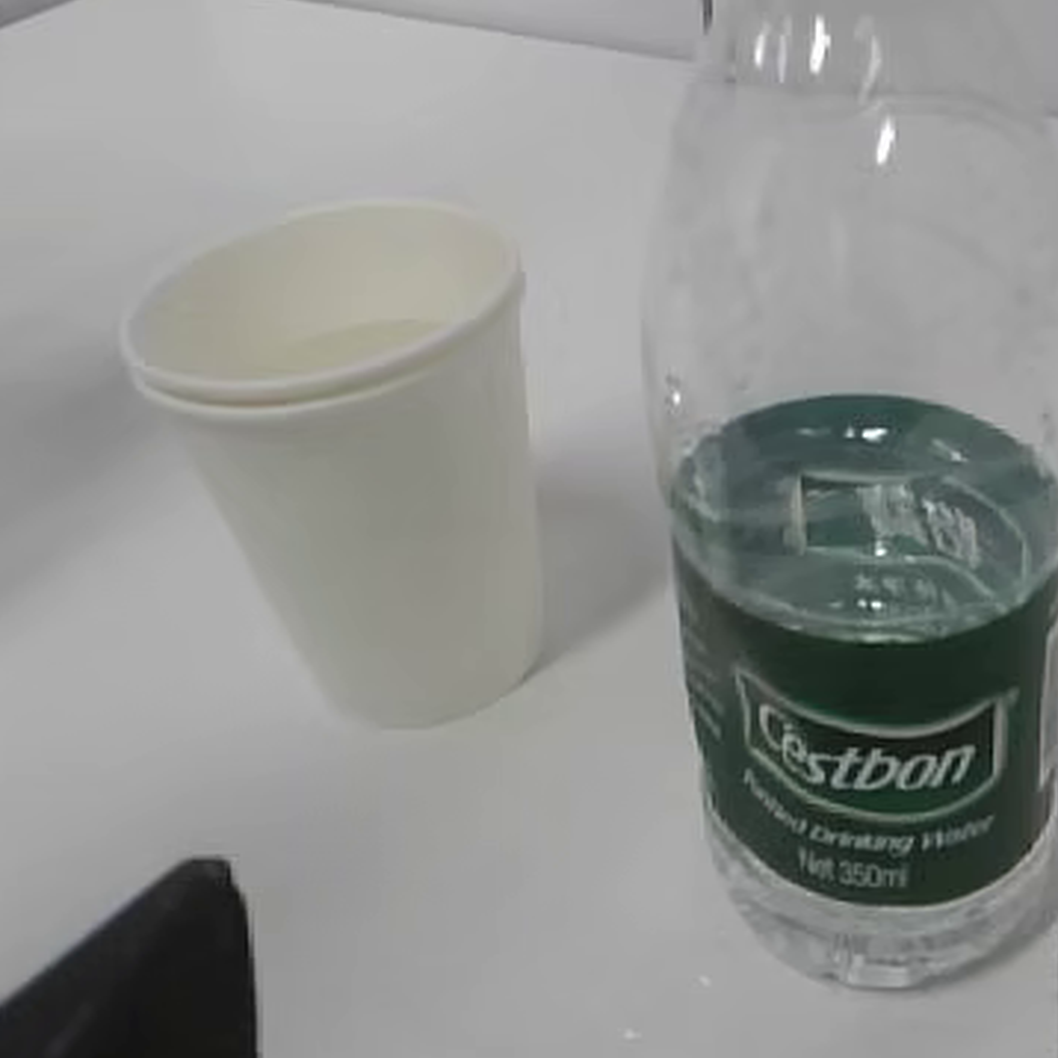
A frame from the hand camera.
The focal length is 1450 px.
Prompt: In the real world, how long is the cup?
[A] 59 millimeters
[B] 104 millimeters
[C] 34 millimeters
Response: [B]

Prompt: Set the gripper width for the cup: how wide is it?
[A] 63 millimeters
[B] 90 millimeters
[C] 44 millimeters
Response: [A]

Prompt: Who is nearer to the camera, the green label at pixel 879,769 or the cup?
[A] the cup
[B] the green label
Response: [B]

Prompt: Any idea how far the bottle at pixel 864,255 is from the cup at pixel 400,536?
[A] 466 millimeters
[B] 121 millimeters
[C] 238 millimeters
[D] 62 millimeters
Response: [C]

